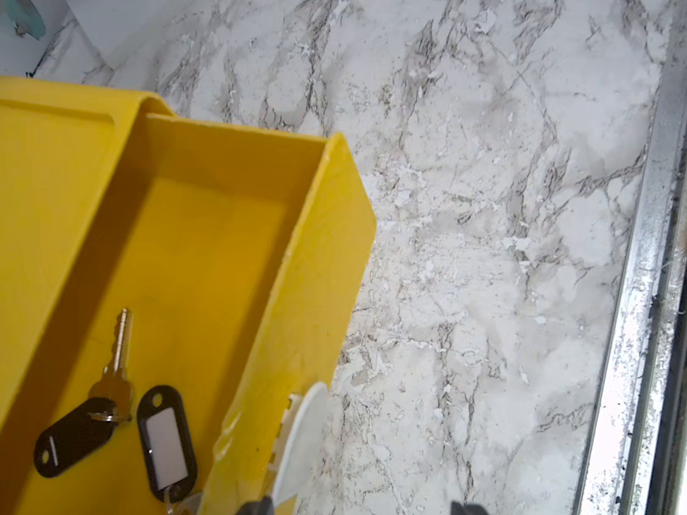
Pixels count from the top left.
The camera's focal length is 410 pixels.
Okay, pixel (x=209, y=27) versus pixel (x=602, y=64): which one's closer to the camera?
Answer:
Pixel (x=602, y=64)
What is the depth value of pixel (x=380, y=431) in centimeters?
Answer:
30.7 cm
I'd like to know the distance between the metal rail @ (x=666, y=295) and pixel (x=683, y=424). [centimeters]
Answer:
8.5 cm
